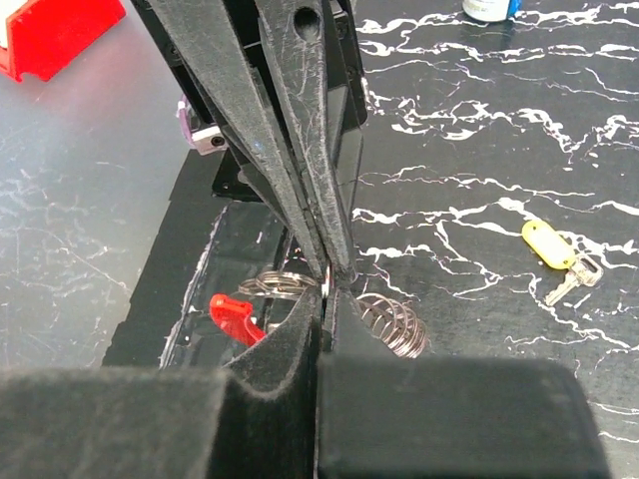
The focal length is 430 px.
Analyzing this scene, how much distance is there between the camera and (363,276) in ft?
1.162

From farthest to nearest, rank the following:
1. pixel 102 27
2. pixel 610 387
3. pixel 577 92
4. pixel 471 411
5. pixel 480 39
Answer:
pixel 102 27, pixel 480 39, pixel 577 92, pixel 610 387, pixel 471 411

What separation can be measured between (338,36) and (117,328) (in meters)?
0.316

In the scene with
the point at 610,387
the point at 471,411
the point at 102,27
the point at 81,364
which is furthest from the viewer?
the point at 102,27

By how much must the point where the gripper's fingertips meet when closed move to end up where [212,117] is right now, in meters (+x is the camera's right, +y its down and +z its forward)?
(-0.043, -0.066, 0.019)

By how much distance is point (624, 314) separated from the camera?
299mm

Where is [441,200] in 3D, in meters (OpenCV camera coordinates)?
(0.108, -0.035, 0.375)

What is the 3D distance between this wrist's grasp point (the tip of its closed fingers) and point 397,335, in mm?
188

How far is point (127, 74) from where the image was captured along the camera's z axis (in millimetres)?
544

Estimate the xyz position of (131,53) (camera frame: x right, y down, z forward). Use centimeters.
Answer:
(-23.7, -23.6, 56.4)

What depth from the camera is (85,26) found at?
571mm

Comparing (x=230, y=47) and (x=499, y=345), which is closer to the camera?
(x=230, y=47)

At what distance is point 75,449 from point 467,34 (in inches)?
21.02

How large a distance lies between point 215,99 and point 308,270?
24.1cm

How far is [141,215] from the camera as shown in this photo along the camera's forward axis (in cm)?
43.0

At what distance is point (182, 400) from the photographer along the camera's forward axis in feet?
0.106

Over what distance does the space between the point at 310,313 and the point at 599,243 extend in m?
0.312

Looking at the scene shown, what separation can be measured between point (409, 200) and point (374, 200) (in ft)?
0.102

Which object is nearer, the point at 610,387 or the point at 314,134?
the point at 314,134

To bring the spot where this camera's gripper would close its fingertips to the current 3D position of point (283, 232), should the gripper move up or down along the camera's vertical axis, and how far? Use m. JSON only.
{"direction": "up", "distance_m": 0.026}

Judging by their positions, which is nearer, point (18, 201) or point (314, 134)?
point (314, 134)

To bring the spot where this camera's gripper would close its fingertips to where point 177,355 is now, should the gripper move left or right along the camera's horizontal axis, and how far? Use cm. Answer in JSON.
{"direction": "left", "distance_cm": 11.5}

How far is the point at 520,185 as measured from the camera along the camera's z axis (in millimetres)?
367

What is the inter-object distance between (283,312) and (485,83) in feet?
1.005

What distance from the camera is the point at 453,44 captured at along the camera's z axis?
46.7 centimetres

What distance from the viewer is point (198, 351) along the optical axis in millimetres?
352

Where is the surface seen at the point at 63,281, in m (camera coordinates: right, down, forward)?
(-0.233, 0.039, 0.409)
